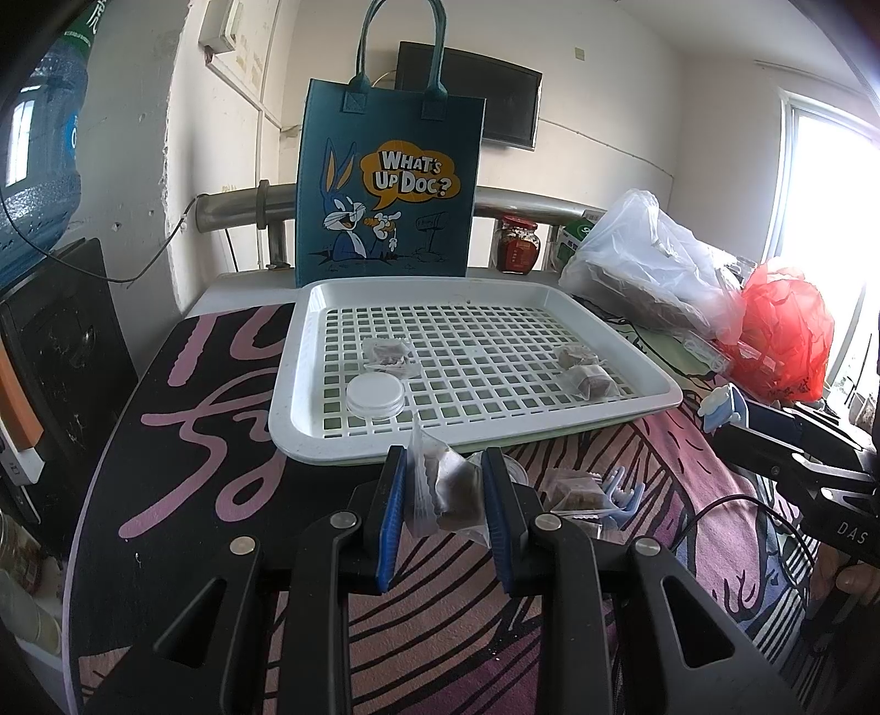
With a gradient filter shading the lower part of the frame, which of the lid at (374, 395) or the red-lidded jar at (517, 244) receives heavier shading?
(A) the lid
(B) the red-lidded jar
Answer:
A
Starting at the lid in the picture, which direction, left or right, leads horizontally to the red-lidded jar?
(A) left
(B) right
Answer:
B
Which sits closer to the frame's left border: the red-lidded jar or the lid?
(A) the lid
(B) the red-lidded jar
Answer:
A
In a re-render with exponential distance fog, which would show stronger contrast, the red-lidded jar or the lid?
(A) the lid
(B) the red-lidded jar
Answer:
A
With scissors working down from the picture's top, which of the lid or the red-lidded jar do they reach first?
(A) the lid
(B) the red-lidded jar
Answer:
B
